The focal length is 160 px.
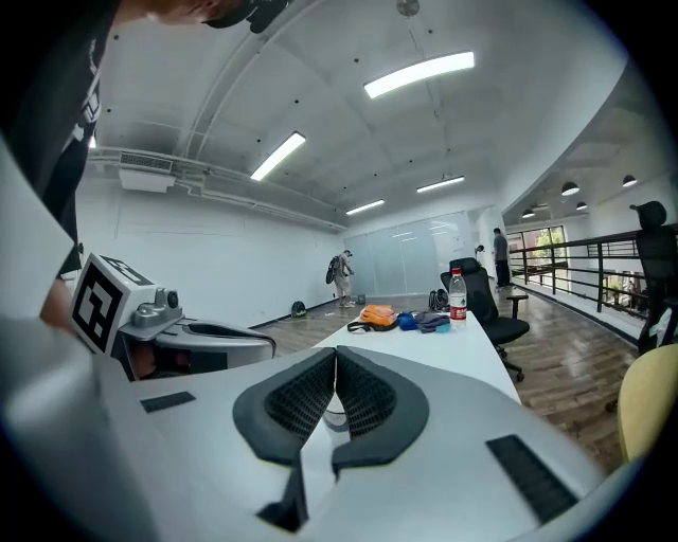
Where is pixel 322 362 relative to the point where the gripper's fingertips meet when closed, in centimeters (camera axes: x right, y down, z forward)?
(-0.2, 0.5, -1.7)

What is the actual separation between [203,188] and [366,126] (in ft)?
11.10

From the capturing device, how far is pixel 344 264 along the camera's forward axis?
179.58 inches

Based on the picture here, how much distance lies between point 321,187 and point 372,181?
1.61 m

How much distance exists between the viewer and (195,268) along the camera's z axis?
8.270 ft

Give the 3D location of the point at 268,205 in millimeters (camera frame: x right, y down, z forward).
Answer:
(-1620, -1493, 3514)

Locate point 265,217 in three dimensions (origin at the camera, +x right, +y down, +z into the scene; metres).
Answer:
(-1.899, -1.359, 3.969)

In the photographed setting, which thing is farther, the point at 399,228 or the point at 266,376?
the point at 399,228

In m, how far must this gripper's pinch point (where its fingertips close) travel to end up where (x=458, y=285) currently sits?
0.62

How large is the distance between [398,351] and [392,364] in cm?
48.4

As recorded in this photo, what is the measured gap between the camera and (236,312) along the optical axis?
3079 millimetres

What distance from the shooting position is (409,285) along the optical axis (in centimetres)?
483.8

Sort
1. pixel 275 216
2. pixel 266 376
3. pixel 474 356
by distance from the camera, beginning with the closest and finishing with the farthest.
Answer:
pixel 266 376 < pixel 474 356 < pixel 275 216

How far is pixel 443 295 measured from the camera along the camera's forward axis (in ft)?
9.88

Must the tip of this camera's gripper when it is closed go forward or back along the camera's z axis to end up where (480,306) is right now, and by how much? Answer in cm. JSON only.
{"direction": "forward", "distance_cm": 113.9}

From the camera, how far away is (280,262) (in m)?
4.18

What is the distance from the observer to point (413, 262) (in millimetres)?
4779

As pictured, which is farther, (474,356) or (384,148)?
(384,148)

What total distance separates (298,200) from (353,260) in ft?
9.66

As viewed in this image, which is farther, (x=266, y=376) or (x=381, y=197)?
(x=381, y=197)

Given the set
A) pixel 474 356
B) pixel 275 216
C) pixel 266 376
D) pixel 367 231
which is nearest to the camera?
pixel 266 376

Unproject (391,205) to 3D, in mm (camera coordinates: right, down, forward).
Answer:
(1929, -2195, 5245)

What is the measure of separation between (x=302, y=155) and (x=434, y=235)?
4321 mm

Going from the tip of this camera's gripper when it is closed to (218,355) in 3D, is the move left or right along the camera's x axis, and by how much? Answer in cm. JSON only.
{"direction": "left", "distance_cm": 9.3}

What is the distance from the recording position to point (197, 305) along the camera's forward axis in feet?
8.04

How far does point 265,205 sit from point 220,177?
1171 mm

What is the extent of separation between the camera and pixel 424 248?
460.4 cm
